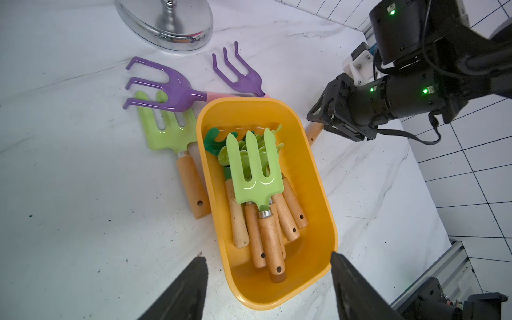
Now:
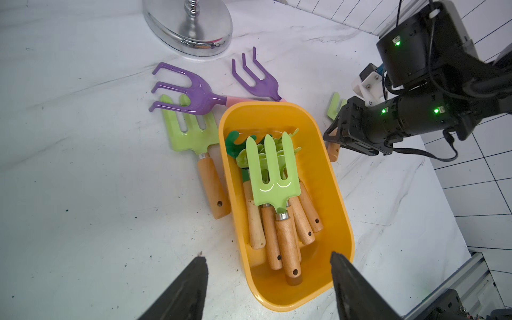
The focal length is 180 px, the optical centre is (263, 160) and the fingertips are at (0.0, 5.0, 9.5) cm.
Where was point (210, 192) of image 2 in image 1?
[190, 192]
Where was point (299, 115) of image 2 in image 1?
[282, 111]
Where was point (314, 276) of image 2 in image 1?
[298, 272]
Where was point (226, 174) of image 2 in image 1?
[204, 173]
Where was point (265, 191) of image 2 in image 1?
[248, 189]
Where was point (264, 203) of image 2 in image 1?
[247, 201]
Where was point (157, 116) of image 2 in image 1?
[132, 113]
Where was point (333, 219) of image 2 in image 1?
[317, 215]
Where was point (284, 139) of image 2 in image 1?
[266, 135]
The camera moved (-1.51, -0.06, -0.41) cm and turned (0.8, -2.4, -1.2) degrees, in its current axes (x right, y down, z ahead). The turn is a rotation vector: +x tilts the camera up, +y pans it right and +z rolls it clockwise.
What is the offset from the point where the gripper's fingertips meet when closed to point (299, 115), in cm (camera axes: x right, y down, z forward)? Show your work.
In image 1: (282, 111)
Lens distortion: small
With the camera's turn undone = (282, 111) rotated by (-0.8, 2.4, 1.2) degrees = (291, 114)
Parallax in x = 291 - 299 = -8 px, too small to triangulate
Depth: about 29.0 cm
Right of the camera: about 5.7 cm
Down from the camera: about -6.7 cm
From the fingertips = (right, down, depth) - fingertips = (5.7, -6.7, 29.0) - (0.0, 5.0, 9.5) = (5.7, -11.7, 19.5) cm
Would the fingertips close on that exact spot? no
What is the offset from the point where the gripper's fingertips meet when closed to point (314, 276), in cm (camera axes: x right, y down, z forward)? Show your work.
In image 1: (298, 272)
Lens distortion: small
With the camera's turn undone = (298, 272) rotated by (-0.8, 2.4, 1.2) degrees = (304, 277)
Parallax in x = 304 - 314 = -10 px
Pixels from centre = 304 - 263 = 41 px
Depth = (focal length * move right - pixels from centre * move ahead) / parallax = (180 * (-1.51) - 41 * (-0.41)) / (-10) = (-271.8 - (-16.81)) / (-10) = -254.99 / (-10) = 25.5 cm
Right of the camera: about 7.1 cm
Down from the camera: about 15.5 cm
From the fingertips = (right, down, depth) - fingertips = (7.1, 15.5, 25.5) - (0.0, 5.0, 9.5) = (7.1, 10.5, 16.0) cm
Would the fingertips close on that exact spot? no
